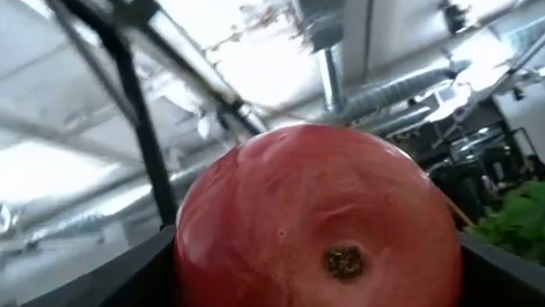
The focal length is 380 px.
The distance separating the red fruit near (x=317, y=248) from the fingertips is 3 cm.
